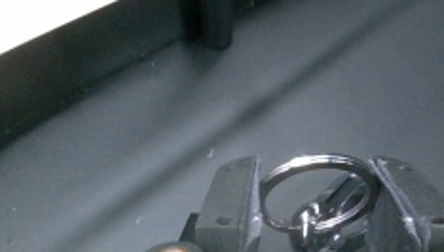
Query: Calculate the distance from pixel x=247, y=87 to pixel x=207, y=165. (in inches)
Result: 1.4 inches.
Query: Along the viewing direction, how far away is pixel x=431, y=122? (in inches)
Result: 6.1 inches.
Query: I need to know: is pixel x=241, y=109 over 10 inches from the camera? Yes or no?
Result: No.
